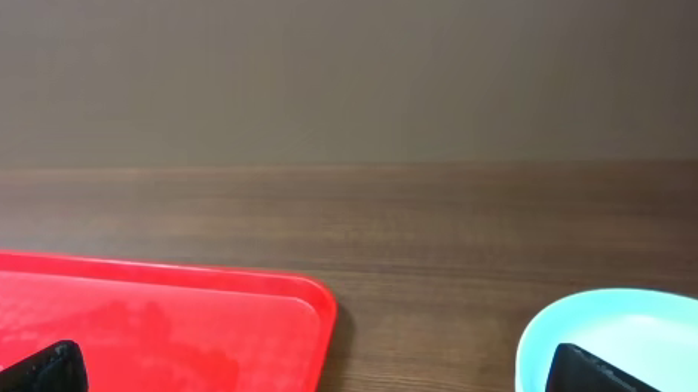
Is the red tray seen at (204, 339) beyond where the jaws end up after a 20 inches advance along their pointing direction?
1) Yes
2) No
2
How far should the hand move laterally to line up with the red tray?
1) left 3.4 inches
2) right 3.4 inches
1
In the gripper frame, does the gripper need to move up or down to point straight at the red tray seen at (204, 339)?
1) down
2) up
1
